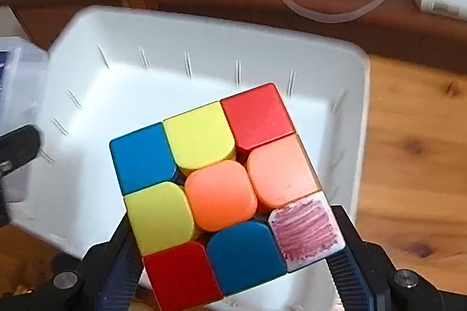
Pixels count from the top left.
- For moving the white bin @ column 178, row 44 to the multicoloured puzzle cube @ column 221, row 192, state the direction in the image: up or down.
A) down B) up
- A) down
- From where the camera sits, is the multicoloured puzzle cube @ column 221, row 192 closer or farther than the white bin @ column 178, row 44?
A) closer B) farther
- A) closer
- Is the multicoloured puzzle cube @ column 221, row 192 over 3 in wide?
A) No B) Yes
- A) No
